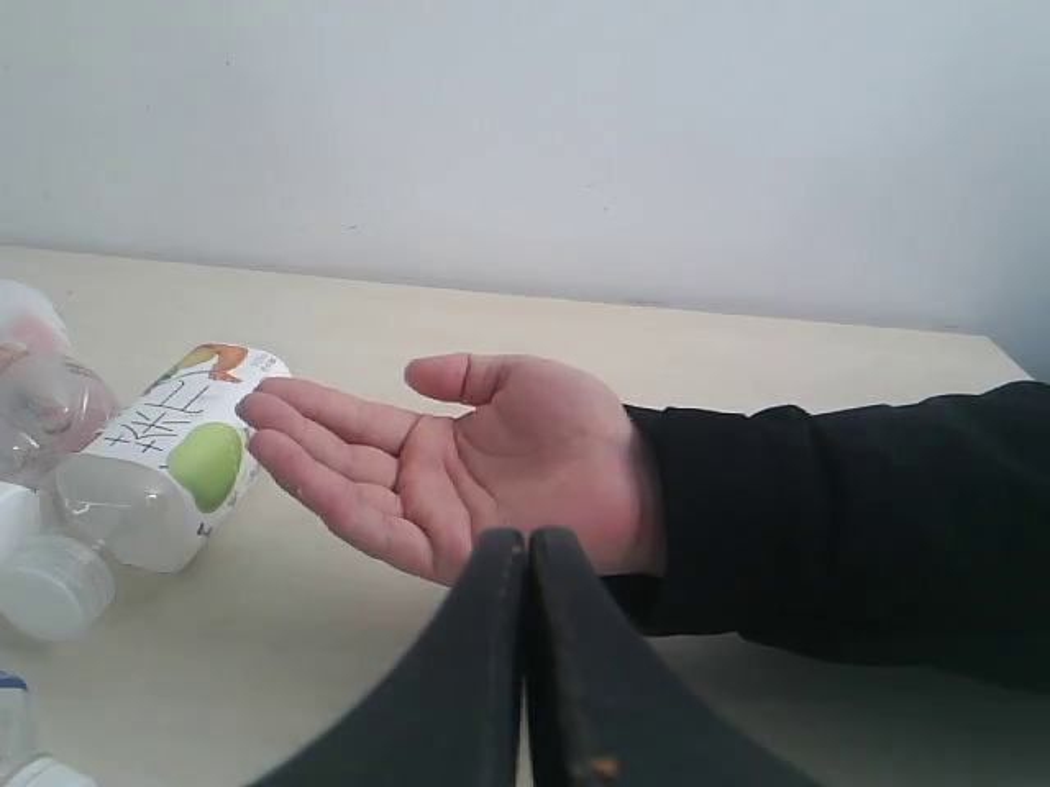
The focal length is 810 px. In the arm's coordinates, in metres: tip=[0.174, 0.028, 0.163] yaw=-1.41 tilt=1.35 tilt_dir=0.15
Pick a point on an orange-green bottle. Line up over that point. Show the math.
Orange-green bottle: pixel (166, 468)
Going straight down, the gripper lands: below the picture
Error right in the picture ≈ -0.140 m
Error up in the picture ≈ 0.186 m
Picture right, in the arm's axes = (cos(yaw), sin(yaw)) = (cos(-1.41), sin(-1.41)) = (0.160, -0.987)
Picture up, in the arm's axes = (-sin(yaw), cos(yaw)) = (0.987, 0.160)
Move = error right × picture right + error up × picture up = -0.140 × (0.160, -0.987) + 0.186 × (0.987, 0.160) = (0.161, 0.168) m
Goal = tip + move = (0.174, 0.028) + (0.161, 0.168) = (0.335, 0.196) m
Distance to move = √(0.161² + 0.168²) = 0.233 m
Lined up before the move (within 0.02 m)? 0.233 ≥ 0.02, so no
